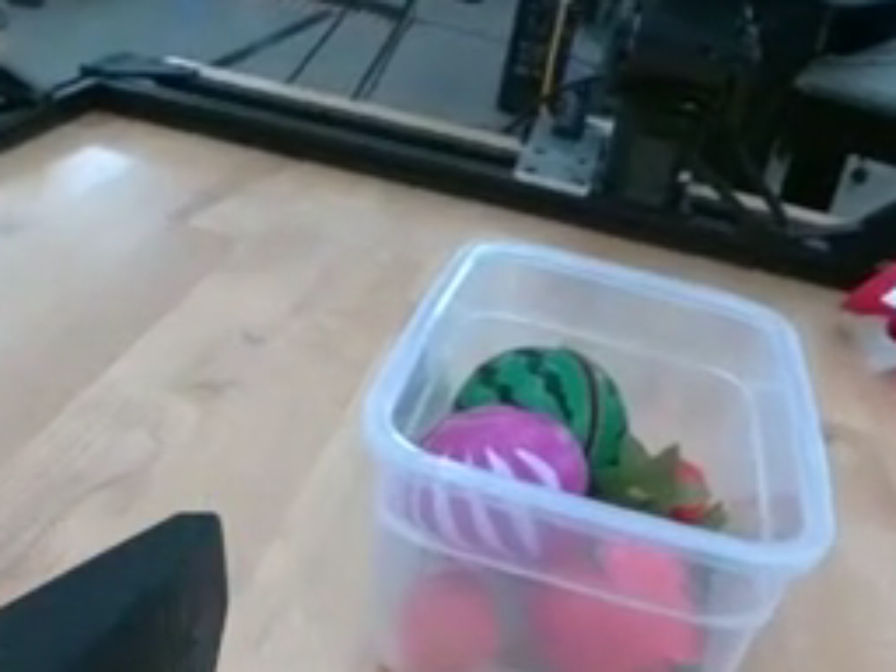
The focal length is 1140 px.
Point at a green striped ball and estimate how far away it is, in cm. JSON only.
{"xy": [537, 379], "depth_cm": 37.7}
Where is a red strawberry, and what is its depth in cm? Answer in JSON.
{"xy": [446, 624], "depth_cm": 30.1}
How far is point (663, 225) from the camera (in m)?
0.72
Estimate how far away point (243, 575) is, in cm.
34.9
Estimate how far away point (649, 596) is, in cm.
28.1
